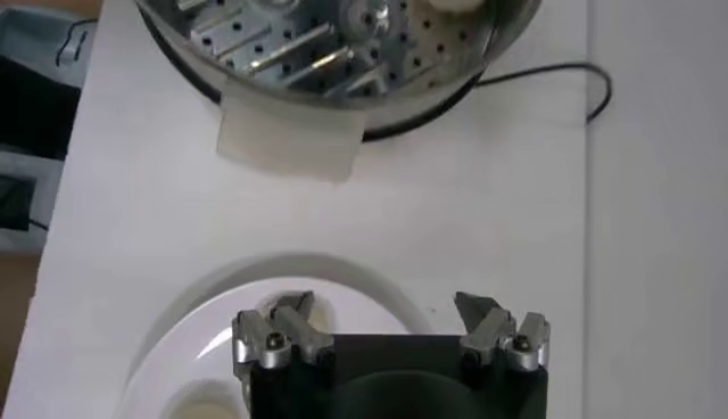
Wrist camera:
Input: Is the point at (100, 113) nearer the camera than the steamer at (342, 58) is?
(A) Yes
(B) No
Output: (B)
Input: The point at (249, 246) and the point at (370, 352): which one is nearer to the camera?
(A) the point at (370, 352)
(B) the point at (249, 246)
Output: (A)
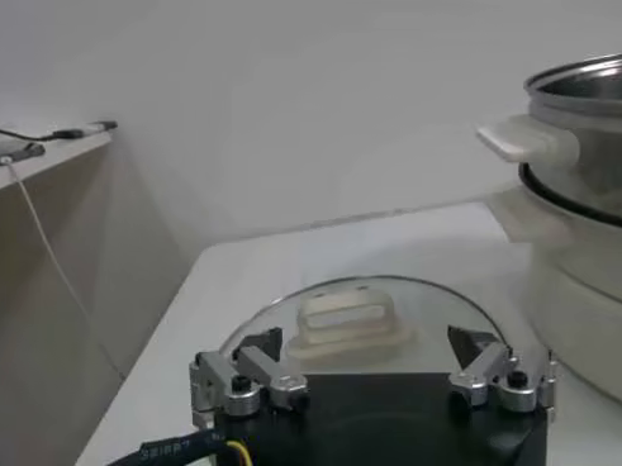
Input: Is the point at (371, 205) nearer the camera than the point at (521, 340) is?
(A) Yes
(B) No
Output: (B)
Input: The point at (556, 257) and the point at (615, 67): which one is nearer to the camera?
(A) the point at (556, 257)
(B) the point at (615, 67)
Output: (A)
